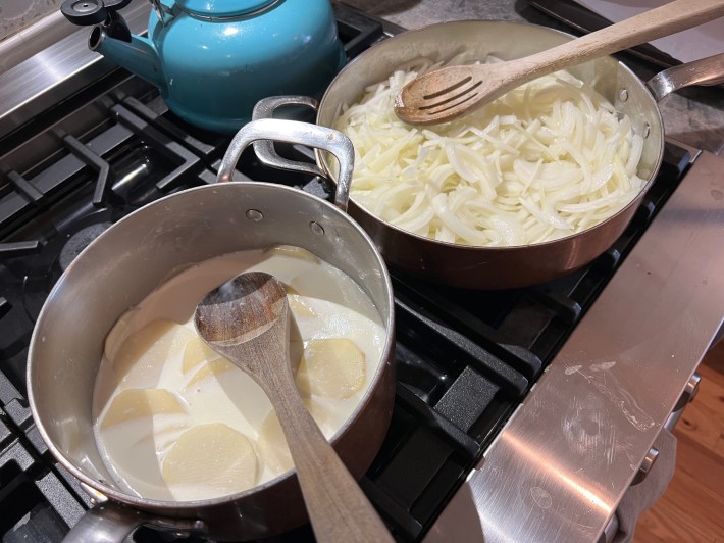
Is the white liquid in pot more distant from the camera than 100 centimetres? No.
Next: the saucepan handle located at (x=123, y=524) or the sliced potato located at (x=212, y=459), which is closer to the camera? The saucepan handle.
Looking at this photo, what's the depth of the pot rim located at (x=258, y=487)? Approx. 45 centimetres.
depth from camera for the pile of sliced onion Approx. 69 centimetres.
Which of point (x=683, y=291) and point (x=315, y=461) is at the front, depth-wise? Point (x=315, y=461).
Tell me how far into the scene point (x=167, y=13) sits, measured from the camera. Approx. 75 centimetres.
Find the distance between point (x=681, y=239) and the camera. Approx. 67 centimetres.
